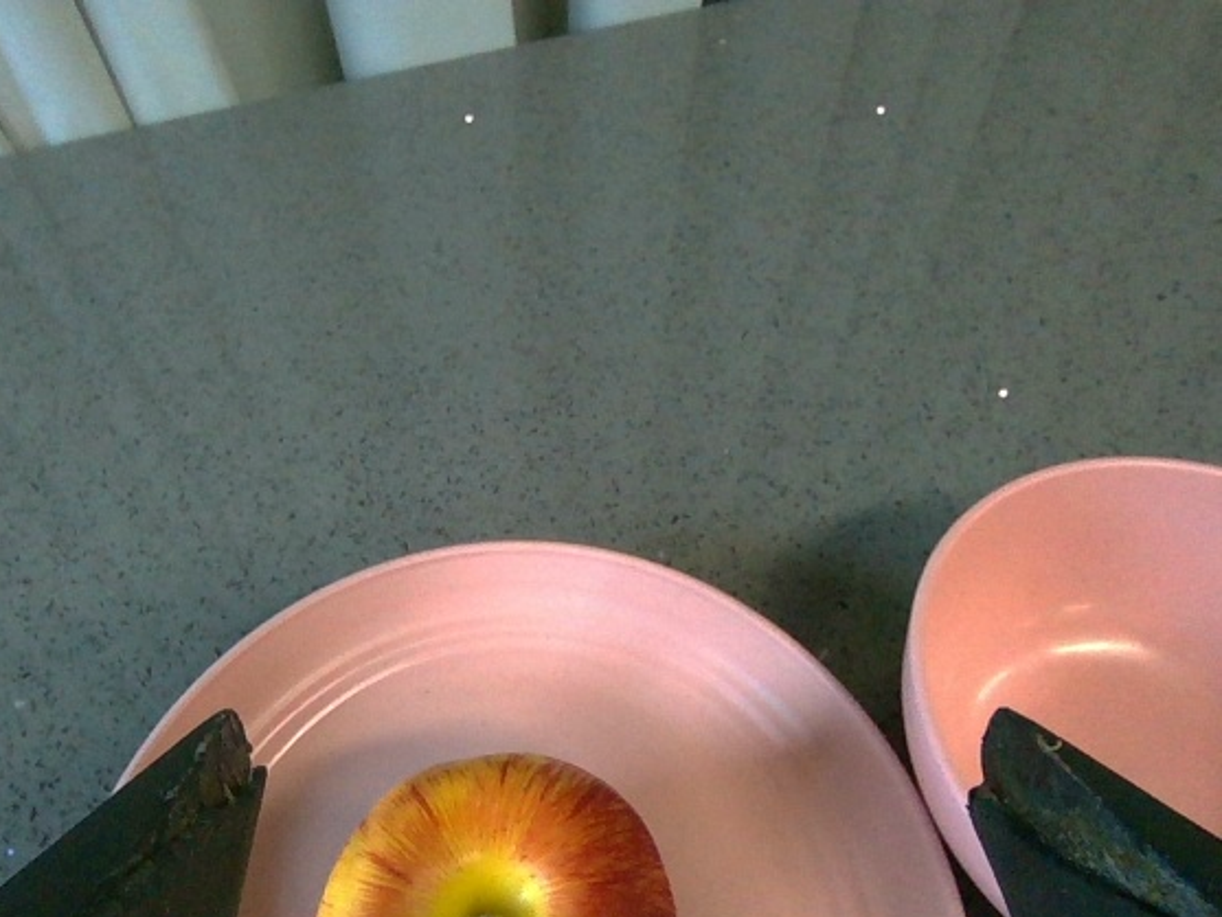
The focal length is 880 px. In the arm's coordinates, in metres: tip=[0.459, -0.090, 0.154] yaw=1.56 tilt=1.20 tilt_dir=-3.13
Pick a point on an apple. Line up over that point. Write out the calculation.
Apple: pixel (499, 915)
Going straight down, the gripper lands at: (584, 895)
Gap right in the picture ≈ -0.015 m
Gap up in the picture ≈ -0.003 m
Picture right, in the arm's axes = (cos(yaw), sin(yaw)) = (cos(1.56), sin(1.56)) = (0.011, 1.000)
Picture up, in the arm's axes = (-sin(yaw), cos(yaw)) = (-1.000, 0.011)
Move = gap right × picture right + gap up × picture up = -0.015 × (0.011, 1.000) + (-0.003) × (-1.000, 0.011) = (0.003, -0.015) m
New position = tip + move = (0.459, -0.090) + (0.003, -0.015) = (0.462, -0.105) m
Distance to move = √(0.003² + (-0.015)²) = 0.015 m
Lined up to begin with (within 0.02 m)? 0.015 < 0.02, so yes
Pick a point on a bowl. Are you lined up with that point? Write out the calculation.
Bowl: pixel (1069, 602)
Going straight down, the gripper lands at: (584, 895)
Gap right in the picture ≈ 0.139 m
Gap up in the picture ≈ 0.092 m
Picture right, in the arm's axes = (cos(yaw), sin(yaw)) = (cos(1.56), sin(1.56)) = (0.011, 1.000)
Picture up, in the arm's axes = (-sin(yaw), cos(yaw)) = (-1.000, 0.011)
Move = gap right × picture right + gap up × picture up = 0.139 × (0.011, 1.000) + 0.092 × (-1.000, 0.011) = (-0.090, 0.140) m
New position = tip + move = (0.459, -0.090) + (-0.090, 0.140) = (0.369, 0.050) m
Distance to move = √((-0.090)² + 0.140²) = 0.166 m
Lined up (within 0.02 m)? 0.166 ≥ 0.02, so no
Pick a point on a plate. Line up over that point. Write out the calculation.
Plate: pixel (600, 659)
Going straight down, the gripper lands at: (584, 895)
Gap right in the picture ≈ 0.008 m
Gap up in the picture ≈ 0.079 m
Picture right, in the arm's axes = (cos(yaw), sin(yaw)) = (cos(1.56), sin(1.56)) = (0.011, 1.000)
Picture up, in the arm's axes = (-sin(yaw), cos(yaw)) = (-1.000, 0.011)
Move = gap right × picture right + gap up × picture up = 0.008 × (0.011, 1.000) + 0.079 × (-1.000, 0.011) = (-0.079, 0.009) m
New position = tip + move = (0.459, -0.090) + (-0.079, 0.009) = (0.380, -0.081) m
Distance to move = √((-0.079)² + 0.009²) = 0.080 m
Lined up to begin with (within 0.02 m)? 0.080 ≥ 0.02, so no
